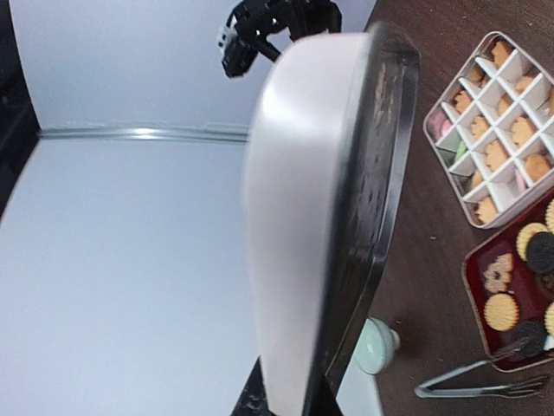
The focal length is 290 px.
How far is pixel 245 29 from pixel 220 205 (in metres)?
0.55

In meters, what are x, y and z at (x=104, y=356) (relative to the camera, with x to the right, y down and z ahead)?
(-0.366, 0.284, 0.471)

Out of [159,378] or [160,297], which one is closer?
[159,378]

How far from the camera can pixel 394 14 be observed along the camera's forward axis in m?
0.50

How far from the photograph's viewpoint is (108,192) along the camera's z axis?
68.8 cm

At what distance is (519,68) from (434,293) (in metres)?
0.35

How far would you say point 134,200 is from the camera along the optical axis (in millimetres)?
699

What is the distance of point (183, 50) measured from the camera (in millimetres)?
654

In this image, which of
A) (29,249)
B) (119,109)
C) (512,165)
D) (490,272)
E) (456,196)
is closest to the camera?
(512,165)

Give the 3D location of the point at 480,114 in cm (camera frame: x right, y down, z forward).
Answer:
(24.1, -12.5, 28.8)

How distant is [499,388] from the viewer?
26.9 centimetres

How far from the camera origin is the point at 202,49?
66.2cm

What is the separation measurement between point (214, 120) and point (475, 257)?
2.647 feet

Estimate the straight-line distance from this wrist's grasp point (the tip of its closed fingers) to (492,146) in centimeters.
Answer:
32.5

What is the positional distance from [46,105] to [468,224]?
3.661 feet

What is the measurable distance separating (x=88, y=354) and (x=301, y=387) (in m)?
0.62

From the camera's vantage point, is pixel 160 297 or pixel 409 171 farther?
pixel 160 297

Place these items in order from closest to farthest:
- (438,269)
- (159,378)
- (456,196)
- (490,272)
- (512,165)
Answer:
(512,165), (490,272), (456,196), (438,269), (159,378)

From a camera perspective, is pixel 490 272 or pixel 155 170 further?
pixel 155 170

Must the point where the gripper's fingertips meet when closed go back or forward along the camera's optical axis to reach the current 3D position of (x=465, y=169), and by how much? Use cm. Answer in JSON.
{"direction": "forward", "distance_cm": 22.6}

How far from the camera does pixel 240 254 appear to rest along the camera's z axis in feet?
2.27

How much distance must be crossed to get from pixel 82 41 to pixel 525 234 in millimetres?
984

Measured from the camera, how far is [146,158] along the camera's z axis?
0.79 m

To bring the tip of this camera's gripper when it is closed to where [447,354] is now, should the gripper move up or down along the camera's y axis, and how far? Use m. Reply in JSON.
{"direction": "down", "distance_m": 0.162}

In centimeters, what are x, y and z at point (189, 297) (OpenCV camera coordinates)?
(-20.7, 17.6, 59.8)

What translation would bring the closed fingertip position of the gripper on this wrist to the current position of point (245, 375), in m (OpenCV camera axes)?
(-0.080, 0.271, 0.441)

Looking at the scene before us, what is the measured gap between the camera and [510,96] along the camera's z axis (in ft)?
0.80
